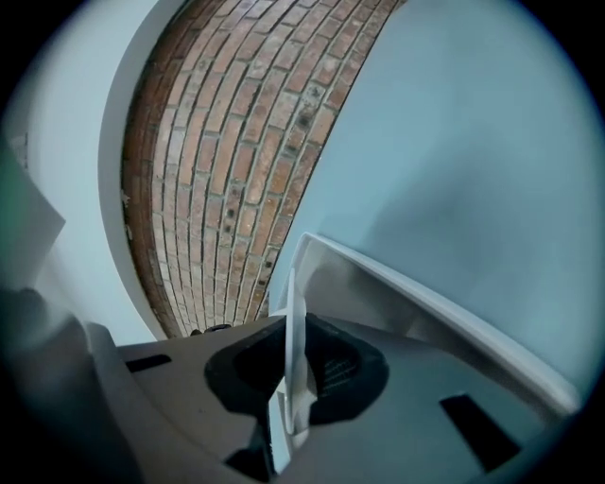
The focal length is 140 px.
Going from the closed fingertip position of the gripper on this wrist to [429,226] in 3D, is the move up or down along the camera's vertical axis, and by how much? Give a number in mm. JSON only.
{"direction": "up", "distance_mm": 65}

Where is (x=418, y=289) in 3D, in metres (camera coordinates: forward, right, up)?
(0.061, 0.061, -0.024)

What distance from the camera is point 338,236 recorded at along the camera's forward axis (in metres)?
0.193

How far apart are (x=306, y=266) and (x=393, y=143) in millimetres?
208

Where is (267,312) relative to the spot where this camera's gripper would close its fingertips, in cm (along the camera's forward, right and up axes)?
(62.3, -18.5, -32.5)

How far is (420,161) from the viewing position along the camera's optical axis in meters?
0.093

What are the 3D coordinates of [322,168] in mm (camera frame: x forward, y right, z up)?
(341, 54, 193)

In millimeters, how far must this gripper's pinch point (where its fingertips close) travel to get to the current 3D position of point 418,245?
107

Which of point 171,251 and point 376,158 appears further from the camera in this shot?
point 171,251

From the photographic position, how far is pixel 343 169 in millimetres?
230

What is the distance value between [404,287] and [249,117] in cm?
49.1

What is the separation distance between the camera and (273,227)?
489 mm

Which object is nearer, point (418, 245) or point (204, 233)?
point (418, 245)

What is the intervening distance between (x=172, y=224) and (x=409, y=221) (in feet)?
2.163

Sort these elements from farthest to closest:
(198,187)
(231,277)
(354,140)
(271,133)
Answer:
(231,277) > (198,187) > (271,133) > (354,140)

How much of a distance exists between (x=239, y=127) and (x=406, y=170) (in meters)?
0.433

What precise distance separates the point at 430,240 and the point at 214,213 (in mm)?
534

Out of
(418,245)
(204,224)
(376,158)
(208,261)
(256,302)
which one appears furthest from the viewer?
(256,302)

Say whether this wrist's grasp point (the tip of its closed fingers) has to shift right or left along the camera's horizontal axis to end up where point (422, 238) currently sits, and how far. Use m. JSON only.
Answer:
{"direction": "right", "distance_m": 0.093}

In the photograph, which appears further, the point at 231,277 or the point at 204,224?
the point at 231,277

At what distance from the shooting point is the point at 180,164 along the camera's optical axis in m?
0.333

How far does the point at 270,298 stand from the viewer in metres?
0.497

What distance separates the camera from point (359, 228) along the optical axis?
6.14 inches

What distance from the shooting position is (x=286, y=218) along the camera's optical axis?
0.479m

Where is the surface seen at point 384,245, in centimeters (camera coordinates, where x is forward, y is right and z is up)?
(11.7, 7.3, -0.1)

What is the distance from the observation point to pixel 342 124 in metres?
0.287

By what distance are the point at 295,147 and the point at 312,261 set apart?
0.344m
